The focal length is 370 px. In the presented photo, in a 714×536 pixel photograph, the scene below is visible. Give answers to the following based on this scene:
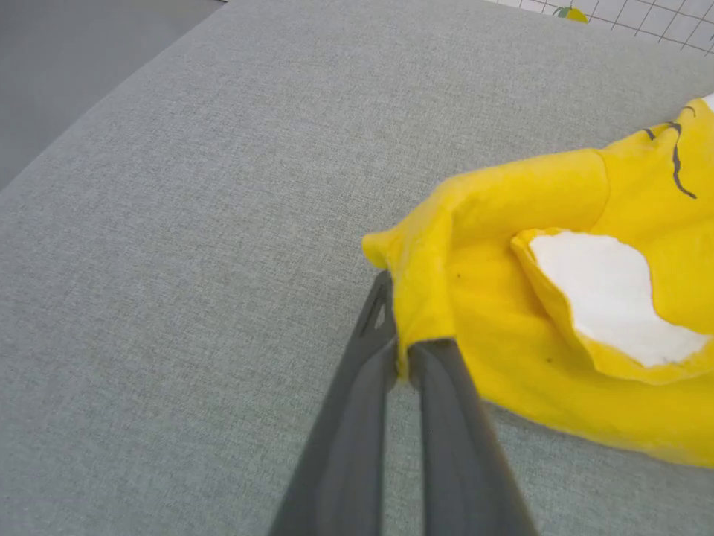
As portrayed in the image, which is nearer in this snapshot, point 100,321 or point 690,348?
point 690,348

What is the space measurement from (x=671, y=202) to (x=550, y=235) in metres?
0.093

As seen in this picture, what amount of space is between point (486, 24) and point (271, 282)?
0.948 feet

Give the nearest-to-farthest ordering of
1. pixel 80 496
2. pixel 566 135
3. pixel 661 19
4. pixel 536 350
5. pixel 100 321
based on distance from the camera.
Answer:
pixel 536 350 → pixel 80 496 → pixel 100 321 → pixel 566 135 → pixel 661 19

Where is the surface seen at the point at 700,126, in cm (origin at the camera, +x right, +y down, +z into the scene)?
(20.8, -8.6, 19.2)

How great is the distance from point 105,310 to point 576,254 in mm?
218

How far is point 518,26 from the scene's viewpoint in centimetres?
29.4

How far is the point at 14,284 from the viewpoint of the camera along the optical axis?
196 millimetres

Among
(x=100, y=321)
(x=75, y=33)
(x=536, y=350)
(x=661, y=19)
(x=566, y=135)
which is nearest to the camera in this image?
(x=536, y=350)

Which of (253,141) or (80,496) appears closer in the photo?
(80,496)

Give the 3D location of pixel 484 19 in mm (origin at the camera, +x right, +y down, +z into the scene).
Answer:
(112, -220, 299)

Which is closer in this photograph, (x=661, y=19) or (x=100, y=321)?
(x=100, y=321)

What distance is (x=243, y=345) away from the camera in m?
0.172

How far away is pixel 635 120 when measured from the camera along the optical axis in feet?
0.731

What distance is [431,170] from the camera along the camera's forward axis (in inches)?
8.18

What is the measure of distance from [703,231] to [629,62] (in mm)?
191

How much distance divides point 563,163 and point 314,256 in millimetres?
123

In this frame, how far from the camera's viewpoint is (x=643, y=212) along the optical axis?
16.8cm

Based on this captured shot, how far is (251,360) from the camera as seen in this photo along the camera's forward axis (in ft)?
0.553

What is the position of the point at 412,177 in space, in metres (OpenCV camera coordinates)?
(0.032, -0.053, 0.206)

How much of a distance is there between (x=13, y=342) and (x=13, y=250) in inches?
2.18

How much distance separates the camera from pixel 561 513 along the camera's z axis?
0.135 m

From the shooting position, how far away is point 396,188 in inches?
8.00
